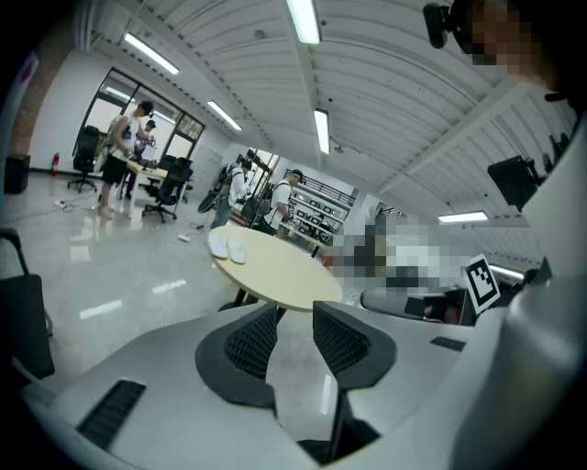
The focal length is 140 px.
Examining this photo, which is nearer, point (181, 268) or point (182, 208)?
point (181, 268)

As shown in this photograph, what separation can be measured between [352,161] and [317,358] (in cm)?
390.2

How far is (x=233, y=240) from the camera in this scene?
0.784 metres

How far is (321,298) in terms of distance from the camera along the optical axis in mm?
680

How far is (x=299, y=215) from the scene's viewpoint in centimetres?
387.1

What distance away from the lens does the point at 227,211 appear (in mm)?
2459

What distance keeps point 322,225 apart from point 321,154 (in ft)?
6.372

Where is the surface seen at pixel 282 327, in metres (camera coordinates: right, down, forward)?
(-0.131, 0.995, 1.308)

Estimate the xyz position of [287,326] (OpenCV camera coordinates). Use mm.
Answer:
(-84, 1012, 1348)

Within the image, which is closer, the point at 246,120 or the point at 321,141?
the point at 321,141

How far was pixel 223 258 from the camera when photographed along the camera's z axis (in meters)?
0.590

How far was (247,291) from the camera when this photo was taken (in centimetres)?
49.7

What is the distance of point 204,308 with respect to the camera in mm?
1028

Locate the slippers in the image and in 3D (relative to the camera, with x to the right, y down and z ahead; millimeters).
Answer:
(238, 252), at (-300, 101, 694)

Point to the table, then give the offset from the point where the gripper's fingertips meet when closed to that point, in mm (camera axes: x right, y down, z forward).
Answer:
(285, 276), offset (-61, 185, 634)

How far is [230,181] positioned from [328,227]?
2695 millimetres

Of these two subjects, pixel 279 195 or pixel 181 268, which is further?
pixel 279 195

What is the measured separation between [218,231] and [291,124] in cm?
317.6

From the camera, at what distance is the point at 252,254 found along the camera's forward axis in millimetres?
809
